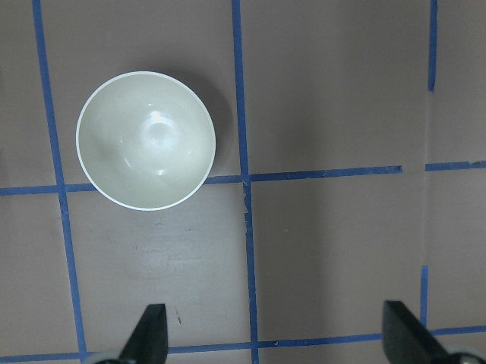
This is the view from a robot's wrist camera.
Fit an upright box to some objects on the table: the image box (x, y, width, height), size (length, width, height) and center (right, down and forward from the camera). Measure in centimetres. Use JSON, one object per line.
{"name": "white bowl", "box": [76, 71, 140, 140], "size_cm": [14.9, 14.6, 6.6], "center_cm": [-10.6, -4.7, 42.1]}

